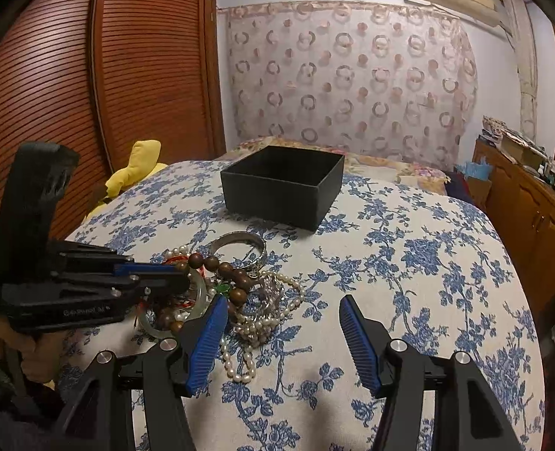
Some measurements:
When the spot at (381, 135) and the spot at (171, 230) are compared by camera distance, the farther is the spot at (381, 135).
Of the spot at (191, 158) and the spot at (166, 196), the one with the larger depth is the spot at (191, 158).
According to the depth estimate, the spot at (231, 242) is 25.7cm from the camera.
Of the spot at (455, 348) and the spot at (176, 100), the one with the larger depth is the spot at (176, 100).
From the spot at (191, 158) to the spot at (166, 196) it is 97.2cm.
